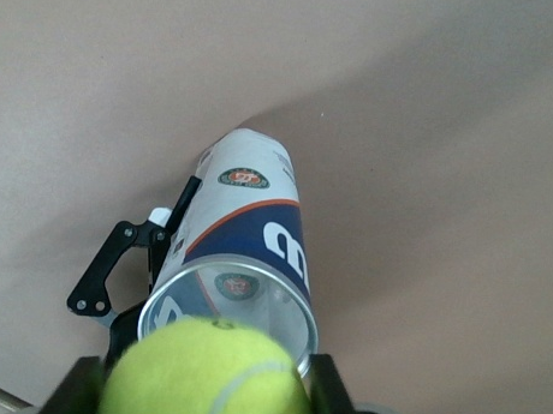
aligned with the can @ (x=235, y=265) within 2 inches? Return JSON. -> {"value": true}
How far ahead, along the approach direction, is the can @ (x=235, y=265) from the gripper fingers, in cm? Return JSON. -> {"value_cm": 2.2}
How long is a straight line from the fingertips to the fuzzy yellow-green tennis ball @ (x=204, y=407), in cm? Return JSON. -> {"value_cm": 3.8}
